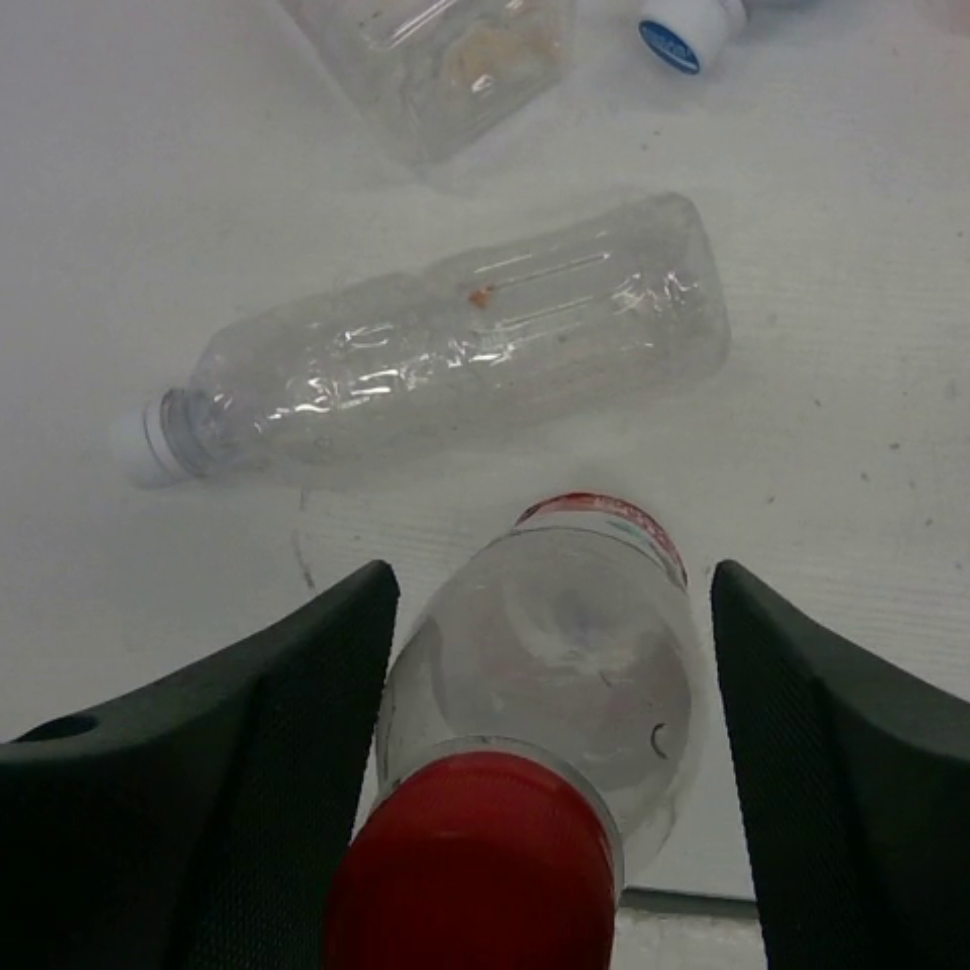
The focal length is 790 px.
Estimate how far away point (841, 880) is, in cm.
8.3
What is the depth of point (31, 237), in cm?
30.2
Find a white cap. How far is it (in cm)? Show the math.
Location: (684, 31)
Edge pixels: (641, 37), (732, 37)
Span in pixels = 732 − 641 = 91 px
Physical span ≈ 3.0 cm
Distance = focal length × physical span / span in pixels = 790 × 3.0 / 91 = 26.0 cm
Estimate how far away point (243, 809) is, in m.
0.09
